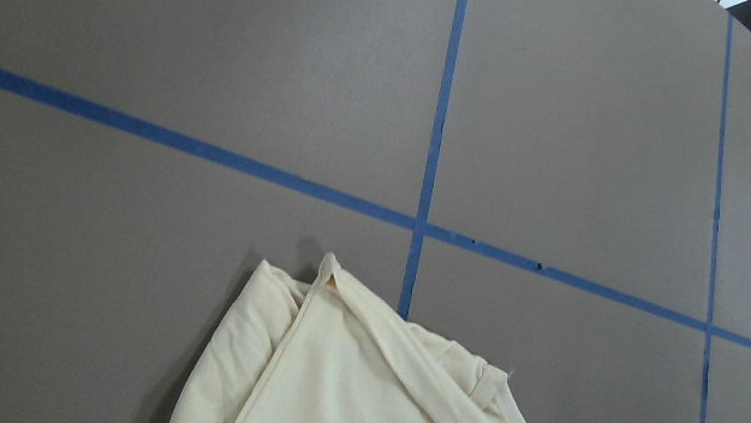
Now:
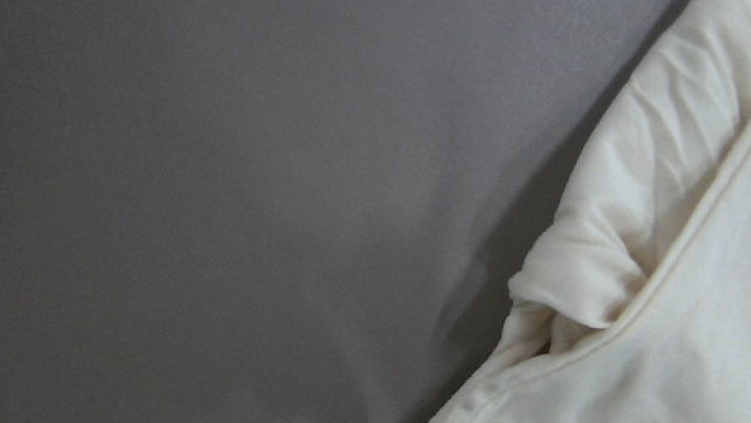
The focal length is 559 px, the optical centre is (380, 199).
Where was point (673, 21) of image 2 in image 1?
[240, 293]
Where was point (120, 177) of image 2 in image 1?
out of view
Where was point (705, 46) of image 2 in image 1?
[247, 319]
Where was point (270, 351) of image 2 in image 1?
out of view
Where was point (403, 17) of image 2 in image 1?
[66, 335]
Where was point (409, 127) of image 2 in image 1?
[77, 398]
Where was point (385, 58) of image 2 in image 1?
[57, 362]
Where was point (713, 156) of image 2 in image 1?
[252, 380]
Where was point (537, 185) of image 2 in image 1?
[164, 408]
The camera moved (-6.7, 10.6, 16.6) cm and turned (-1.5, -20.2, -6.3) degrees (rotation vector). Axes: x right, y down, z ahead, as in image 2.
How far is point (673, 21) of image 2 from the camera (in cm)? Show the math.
Match in image 1: (240, 293)
Lens distortion: small
With the camera's turn undone = (240, 293) rotated by (1.5, 20.2, 6.3) degrees = (432, 271)
Parallax in y = 271 - 21 = 250 px
Pixels from centre = 271 - 199 = 72 px
Depth = (focal length * move down - pixels from centre * move ahead) / parallax = (559 * 10.6 - 72 * 16.6) / 250 = (5925.4 - 1195.2) / 250 = 4730.2 / 250 = 18.9 cm
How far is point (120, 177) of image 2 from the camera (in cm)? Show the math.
Match in image 1: out of view, so can't triangulate
Depth ~ 15.1 cm
